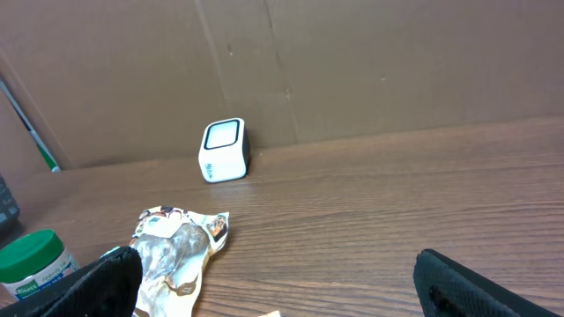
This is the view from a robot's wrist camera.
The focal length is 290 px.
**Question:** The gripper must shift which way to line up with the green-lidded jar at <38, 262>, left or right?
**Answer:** It's left for the green-lidded jar at <38, 262>.

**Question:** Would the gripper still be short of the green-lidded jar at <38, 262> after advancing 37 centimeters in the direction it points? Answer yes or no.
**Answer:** no

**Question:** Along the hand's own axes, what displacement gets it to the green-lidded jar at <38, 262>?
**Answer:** It's 28.1 centimeters to the left, 17.7 centimeters down and 17.4 centimeters forward in the gripper's frame.

